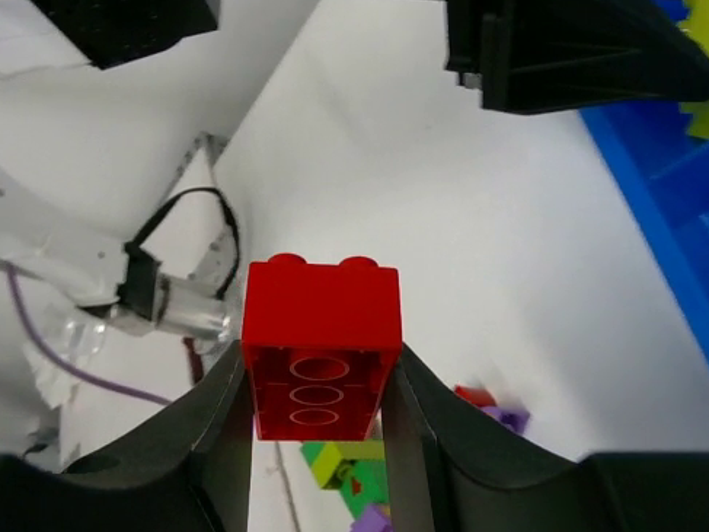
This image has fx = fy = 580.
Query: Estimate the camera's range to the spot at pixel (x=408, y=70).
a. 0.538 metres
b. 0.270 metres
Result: a
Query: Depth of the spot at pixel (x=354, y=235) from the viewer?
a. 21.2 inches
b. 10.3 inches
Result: a
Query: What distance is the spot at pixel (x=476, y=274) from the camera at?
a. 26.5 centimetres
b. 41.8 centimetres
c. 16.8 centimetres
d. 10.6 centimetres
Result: b
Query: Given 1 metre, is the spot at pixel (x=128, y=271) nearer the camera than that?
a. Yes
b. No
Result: a
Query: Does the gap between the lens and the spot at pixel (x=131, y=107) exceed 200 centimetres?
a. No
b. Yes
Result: a
